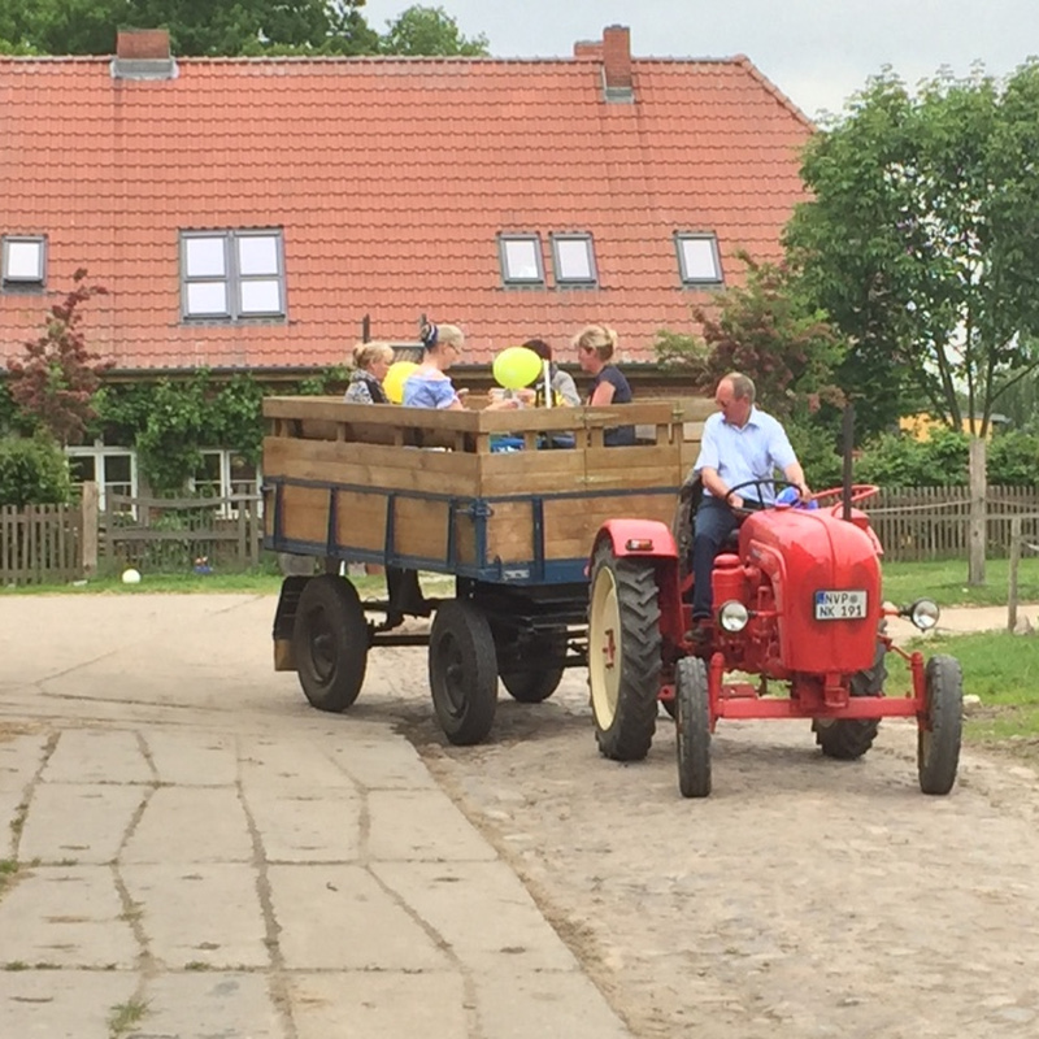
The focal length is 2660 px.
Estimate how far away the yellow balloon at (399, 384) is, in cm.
1678.1
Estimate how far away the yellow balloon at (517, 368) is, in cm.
1589.1
